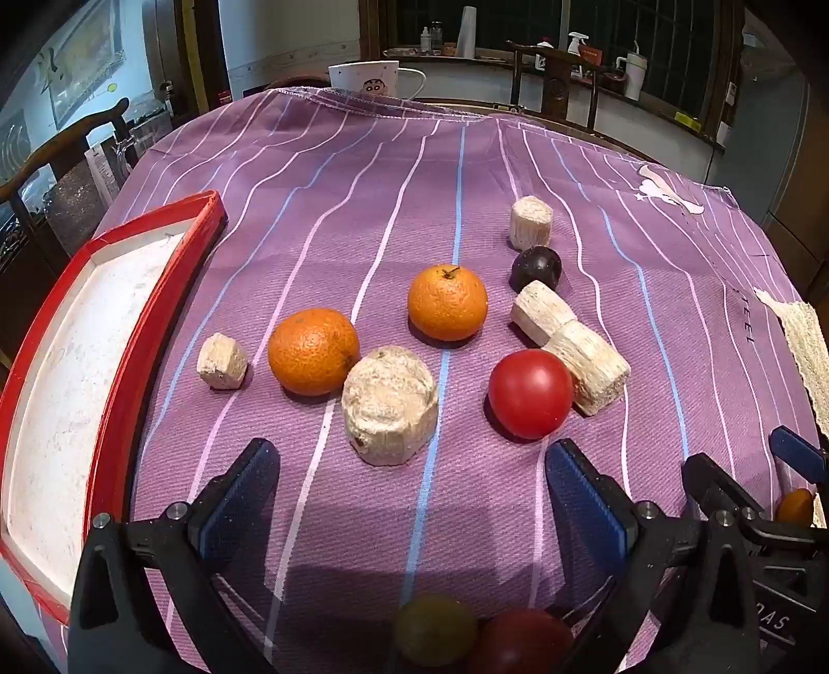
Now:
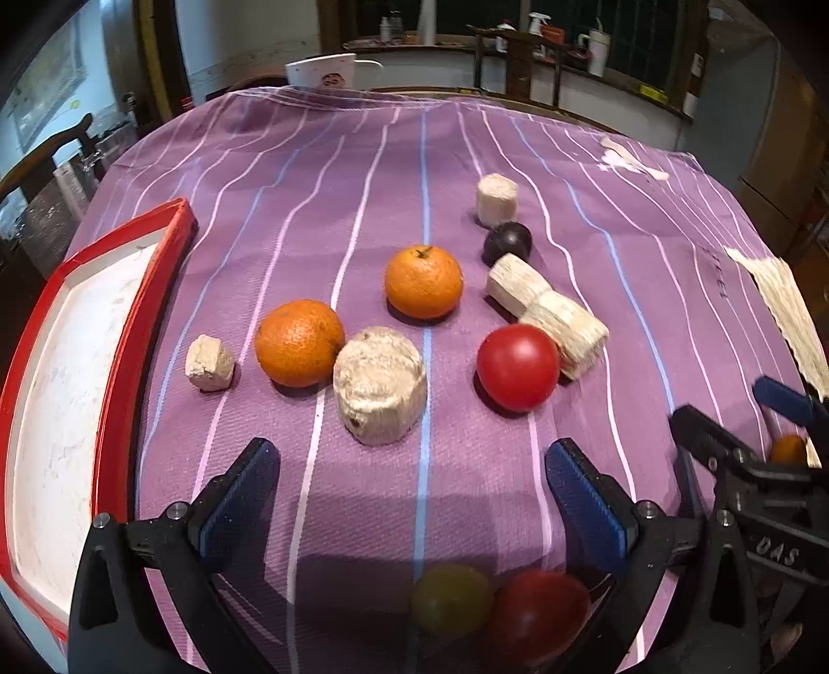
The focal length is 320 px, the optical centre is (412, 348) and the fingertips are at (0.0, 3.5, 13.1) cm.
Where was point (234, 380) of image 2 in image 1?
[245, 381]
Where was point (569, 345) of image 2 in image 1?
[588, 379]
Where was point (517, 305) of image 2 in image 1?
[540, 334]
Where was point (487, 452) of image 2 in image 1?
[491, 482]
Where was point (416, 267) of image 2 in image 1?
[441, 287]
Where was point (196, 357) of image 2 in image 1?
[209, 355]
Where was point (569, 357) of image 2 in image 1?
[587, 392]
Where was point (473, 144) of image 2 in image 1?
[511, 163]
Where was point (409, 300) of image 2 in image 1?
[430, 321]
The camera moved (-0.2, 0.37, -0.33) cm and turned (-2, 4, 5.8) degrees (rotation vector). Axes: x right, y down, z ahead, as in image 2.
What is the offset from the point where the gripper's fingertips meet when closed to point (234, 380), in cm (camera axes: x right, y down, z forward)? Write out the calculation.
Same point in image 1: (245, 381)
Lens distortion: too large to triangulate
Estimated depth ≈ 12.6 cm
Right of the camera ≈ -7.9 cm
Down from the camera ≈ 1.4 cm
From the fingertips = (right, down, depth) - fingertips = (-7.9, 1.4, 12.6) - (0.0, 3.5, 13.1) = (-7.9, -2.1, -0.5) cm
Would closing now pinch that exact spot? no
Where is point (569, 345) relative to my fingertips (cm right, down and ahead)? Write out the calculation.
Same point in image 1: (588, 379)
Lens distortion: too large to triangulate
Estimated depth ≈ 11.4 cm
Right of the camera ≈ 6.1 cm
Down from the camera ≈ -0.1 cm
From the fingertips = (right, down, depth) - fingertips = (6.1, -0.1, 11.4) - (0.0, 3.5, 13.1) = (6.1, -3.6, -1.7) cm
Would closing now pinch that exact spot? no
